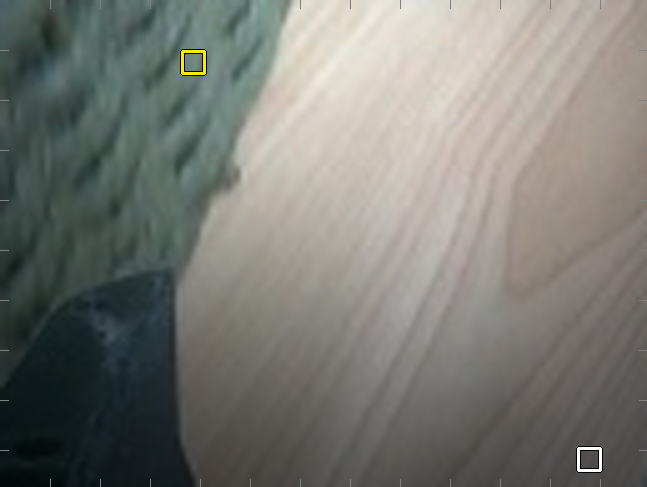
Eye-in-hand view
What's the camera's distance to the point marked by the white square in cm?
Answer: 16.8
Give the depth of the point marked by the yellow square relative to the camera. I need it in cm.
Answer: 17.9
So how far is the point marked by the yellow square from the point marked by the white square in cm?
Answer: 8.9
